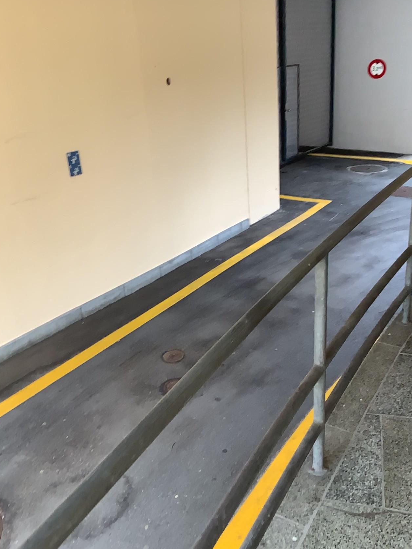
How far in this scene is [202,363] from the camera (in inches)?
40.0

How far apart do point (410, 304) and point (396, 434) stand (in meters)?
1.26

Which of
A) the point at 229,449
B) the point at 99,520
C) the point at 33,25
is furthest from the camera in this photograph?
the point at 33,25

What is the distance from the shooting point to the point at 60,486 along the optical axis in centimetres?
332

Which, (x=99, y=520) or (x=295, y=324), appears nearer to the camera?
(x=99, y=520)

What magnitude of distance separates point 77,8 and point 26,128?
3.96ft

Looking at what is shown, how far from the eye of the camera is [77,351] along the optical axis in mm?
4866

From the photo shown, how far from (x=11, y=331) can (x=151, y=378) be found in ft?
4.81

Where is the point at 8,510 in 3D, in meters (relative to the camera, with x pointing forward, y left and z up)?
(3.14, 1.18, -1.42)

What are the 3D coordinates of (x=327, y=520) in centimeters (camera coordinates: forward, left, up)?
(183, -43, -86)

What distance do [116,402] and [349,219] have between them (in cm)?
277

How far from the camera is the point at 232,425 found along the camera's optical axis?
12.1ft

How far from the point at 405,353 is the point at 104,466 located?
2302mm

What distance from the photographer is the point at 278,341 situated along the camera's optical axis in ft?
15.2

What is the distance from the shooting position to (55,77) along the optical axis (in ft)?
15.3

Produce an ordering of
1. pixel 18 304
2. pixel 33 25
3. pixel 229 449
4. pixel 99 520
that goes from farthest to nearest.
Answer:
1. pixel 18 304
2. pixel 33 25
3. pixel 229 449
4. pixel 99 520

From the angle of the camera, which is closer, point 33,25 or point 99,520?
point 99,520

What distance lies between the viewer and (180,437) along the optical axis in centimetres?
364

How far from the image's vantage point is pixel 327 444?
218 centimetres

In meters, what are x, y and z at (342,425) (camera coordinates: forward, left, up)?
(2.29, -0.60, -0.66)

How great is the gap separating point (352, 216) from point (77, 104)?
12.2 feet

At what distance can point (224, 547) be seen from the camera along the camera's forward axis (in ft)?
5.11
